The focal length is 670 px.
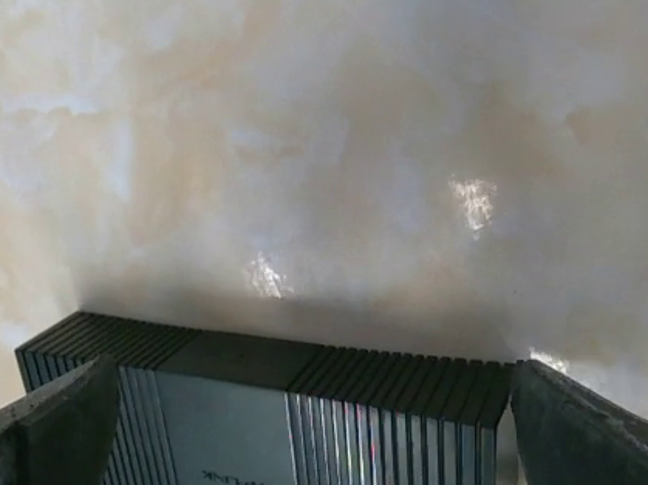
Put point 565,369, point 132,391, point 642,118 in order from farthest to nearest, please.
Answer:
point 132,391, point 565,369, point 642,118

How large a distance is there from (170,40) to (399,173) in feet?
0.221

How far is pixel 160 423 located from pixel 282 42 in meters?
0.103

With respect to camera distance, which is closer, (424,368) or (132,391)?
(424,368)

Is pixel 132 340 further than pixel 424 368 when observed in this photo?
Yes

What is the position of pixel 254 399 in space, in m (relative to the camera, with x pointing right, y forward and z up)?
(-0.017, 0.163, -0.039)

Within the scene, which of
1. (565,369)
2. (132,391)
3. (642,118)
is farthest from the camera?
(132,391)

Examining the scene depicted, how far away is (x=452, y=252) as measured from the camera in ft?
0.519

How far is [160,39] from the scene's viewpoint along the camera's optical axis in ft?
0.565

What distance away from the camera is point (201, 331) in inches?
7.62

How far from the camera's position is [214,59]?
168mm

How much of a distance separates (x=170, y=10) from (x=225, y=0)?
0.016 metres

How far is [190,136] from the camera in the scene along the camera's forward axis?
0.178m

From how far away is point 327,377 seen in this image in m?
0.160

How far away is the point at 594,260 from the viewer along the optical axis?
14.5 cm

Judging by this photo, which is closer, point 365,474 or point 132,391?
point 365,474

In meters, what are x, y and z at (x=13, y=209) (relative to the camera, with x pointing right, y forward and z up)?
(-0.099, 0.214, 0.010)

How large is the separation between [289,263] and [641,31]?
96 mm

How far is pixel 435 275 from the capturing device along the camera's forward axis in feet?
0.530

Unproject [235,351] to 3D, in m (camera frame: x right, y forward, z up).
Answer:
(-0.024, 0.181, -0.030)

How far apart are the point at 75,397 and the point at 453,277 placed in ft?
0.289

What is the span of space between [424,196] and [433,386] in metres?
0.044

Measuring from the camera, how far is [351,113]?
158 millimetres
